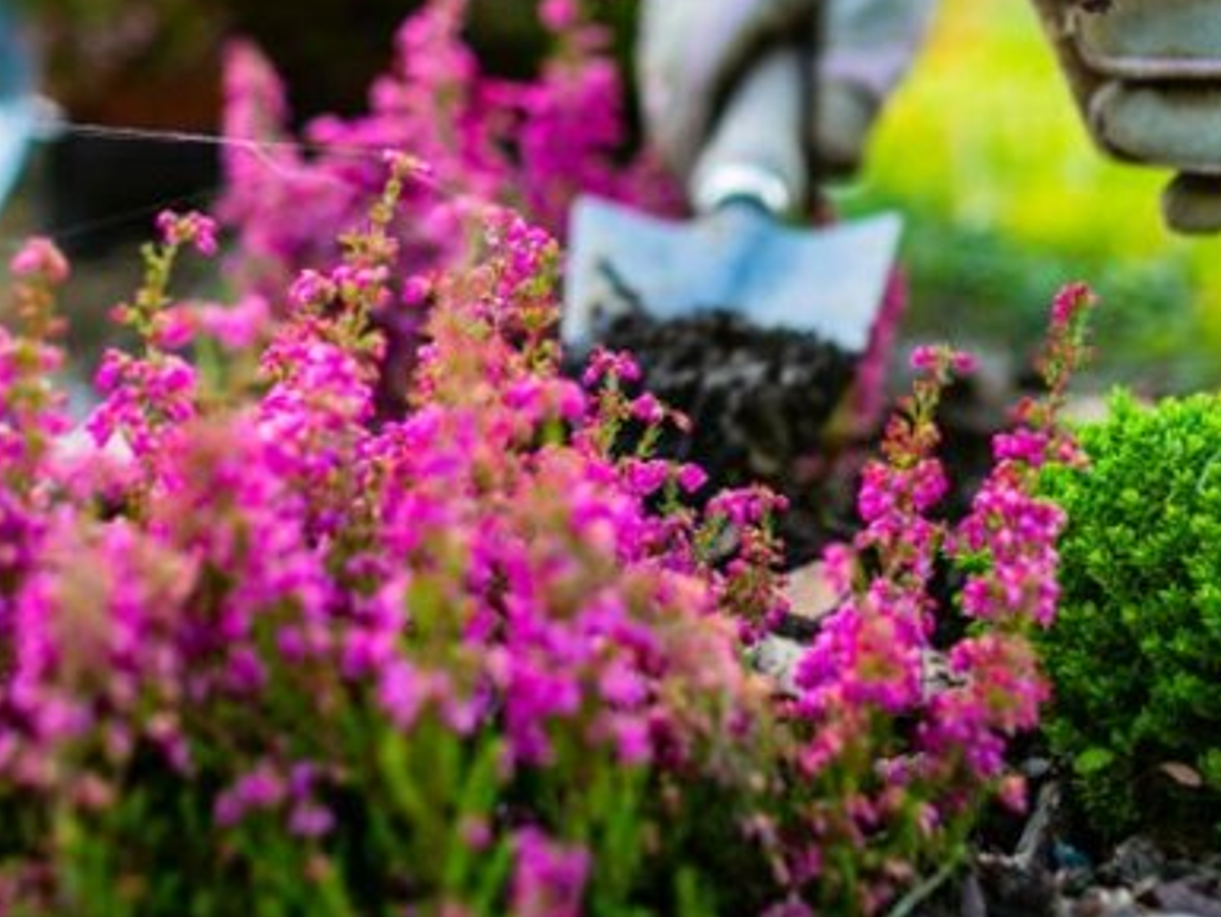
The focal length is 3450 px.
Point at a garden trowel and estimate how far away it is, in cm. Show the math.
Pixel: (737, 233)
Edges: (569, 287), (895, 214)
Span in the image = sqrt((895 - 569)^2 + (287 - 214)^2) = 334 px
Real span: about 9.4 cm
Depth = focal length * real span / span in the image = 3450 * 9.4 / 334 = 97.1 cm
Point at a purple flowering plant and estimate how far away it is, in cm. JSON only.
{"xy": [366, 671], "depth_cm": 62.2}
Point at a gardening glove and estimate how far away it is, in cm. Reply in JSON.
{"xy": [784, 11], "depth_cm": 105.1}
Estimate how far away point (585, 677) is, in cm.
61.0
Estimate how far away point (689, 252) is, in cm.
97.4
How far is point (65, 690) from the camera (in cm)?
58.9
